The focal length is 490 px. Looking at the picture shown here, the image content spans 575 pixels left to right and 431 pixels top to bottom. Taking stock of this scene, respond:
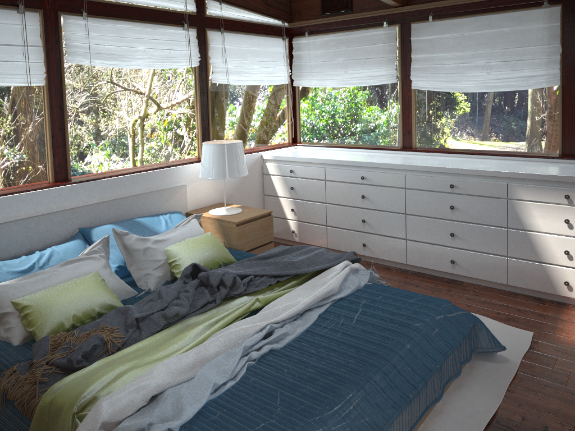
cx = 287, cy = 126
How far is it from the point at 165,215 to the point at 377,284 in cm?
172

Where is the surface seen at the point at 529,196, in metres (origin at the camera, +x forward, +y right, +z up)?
(3.39, 1.68, -0.48)

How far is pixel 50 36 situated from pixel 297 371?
269cm

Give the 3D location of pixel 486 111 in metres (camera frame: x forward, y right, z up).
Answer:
(4.22, 1.72, 0.13)

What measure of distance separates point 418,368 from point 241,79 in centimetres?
321

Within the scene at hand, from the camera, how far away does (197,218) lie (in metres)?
3.82

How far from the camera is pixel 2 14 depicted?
10.2ft

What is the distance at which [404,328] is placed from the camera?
7.99 feet

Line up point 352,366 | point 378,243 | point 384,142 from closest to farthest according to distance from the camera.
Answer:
point 352,366 → point 378,243 → point 384,142

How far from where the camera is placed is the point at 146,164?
401 cm

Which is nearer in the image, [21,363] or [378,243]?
[21,363]

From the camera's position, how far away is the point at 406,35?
15.1 feet

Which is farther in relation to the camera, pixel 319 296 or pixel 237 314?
pixel 319 296

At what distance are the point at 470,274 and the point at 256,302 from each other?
6.14 ft

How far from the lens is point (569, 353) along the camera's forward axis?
2702 millimetres

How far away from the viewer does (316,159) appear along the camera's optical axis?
14.7 feet

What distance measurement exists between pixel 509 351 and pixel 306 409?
1492 mm

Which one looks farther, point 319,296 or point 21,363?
point 319,296

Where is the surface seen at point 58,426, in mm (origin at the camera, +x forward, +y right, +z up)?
(1806, -843, -1105)

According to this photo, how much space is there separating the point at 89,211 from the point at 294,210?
1940 millimetres

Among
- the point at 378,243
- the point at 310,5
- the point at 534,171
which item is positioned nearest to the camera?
the point at 534,171

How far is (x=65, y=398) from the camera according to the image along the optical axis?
1850 mm

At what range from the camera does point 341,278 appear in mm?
2840
